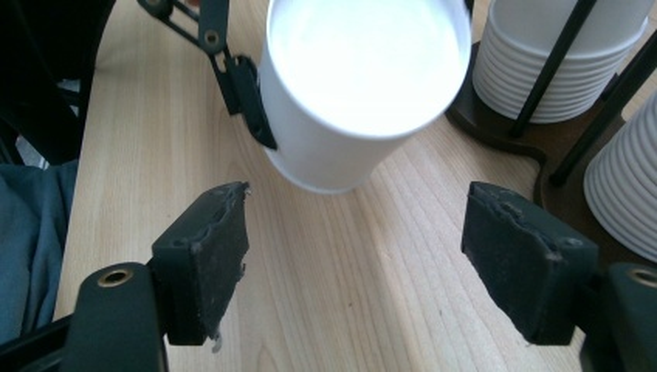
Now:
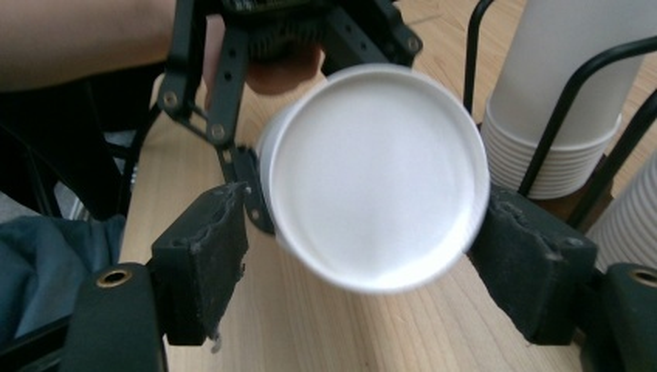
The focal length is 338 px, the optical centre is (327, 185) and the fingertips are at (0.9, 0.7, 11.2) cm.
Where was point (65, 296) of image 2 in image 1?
[10, 245]
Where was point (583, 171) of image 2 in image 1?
[598, 86]
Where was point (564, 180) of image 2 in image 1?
[576, 98]
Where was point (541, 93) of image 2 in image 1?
out of view
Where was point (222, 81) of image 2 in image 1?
out of view
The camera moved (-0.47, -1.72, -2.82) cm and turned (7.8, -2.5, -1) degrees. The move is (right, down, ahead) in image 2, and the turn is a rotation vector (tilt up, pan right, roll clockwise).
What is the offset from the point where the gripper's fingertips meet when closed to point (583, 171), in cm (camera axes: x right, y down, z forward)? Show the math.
Same point in image 1: (598, 86)
Lens distortion: small
Without the rotation = (598, 86) rotated by (-7.8, 2.5, 1) degrees = (616, 137)
Disparity in y = 137 - 171 = -34 px
Pixels from centre = 137 - 185 = -48 px
Depth = (focal length * move down - pixels from centre * move ahead) / disparity = (338 * (-1.72) - (-48) * (-2.82)) / (-34) = (-581.36 - 135.36) / (-34) = -716.72 / (-34) = 21.1 cm
Right of the camera = (x - centre x) * depth / focal length = (583 - 327) * 21.1 / 338 = 16.0 cm
Down from the camera = (y - centre y) * depth / focal length = (171 - 185) * 21.1 / 338 = -0.9 cm
From the fingertips = (right, down, depth) - fingertips = (16.0, -0.9, 21.1) - (0.9, 0.7, 11.2) = (15.1, -1.6, 9.9) cm
If I closed now, would that point be between the fingertips? no
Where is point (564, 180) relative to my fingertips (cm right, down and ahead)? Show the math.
Same point in image 1: (576, 98)
Lens distortion: small
Without the rotation = (576, 98) rotated by (-7.8, 2.5, 1) degrees = (594, 148)
Disparity in y = 148 - 180 = -32 px
Pixels from centre = 148 - 185 = -37 px
Depth = (focal length * move down - pixels from centre * move ahead) / disparity = (338 * (-1.72) - (-37) * (-2.82)) / (-32) = (-581.36 - 104.34) / (-32) = -685.7 / (-32) = 21.4 cm
Right of the camera ≈ 15.2 cm
Down from the camera ≈ -0.3 cm
From the fingertips = (right, down, depth) - fingertips = (15.2, -0.3, 21.4) - (0.9, 0.7, 11.2) = (14.3, -1.0, 10.2) cm
If I closed now, would that point be between the fingertips? no
